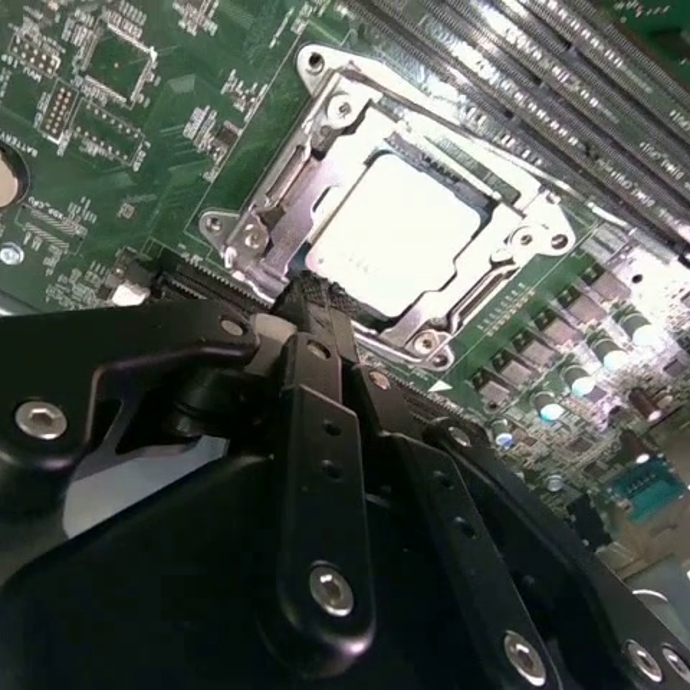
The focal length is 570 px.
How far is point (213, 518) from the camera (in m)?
0.074
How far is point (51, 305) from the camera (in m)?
0.201
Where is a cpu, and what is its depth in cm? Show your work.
Pixel: (397, 230)
Edge pixels: (355, 296), (433, 180)
Size in pixels = sqrt((433 - 355)**2 + (296 - 180)**2) = 140 px
True size ~ 4.3 cm
Distance = focal length * true size / size in pixels = 570 * 4.3 / 140 = 17.5 cm
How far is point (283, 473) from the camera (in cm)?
7.9
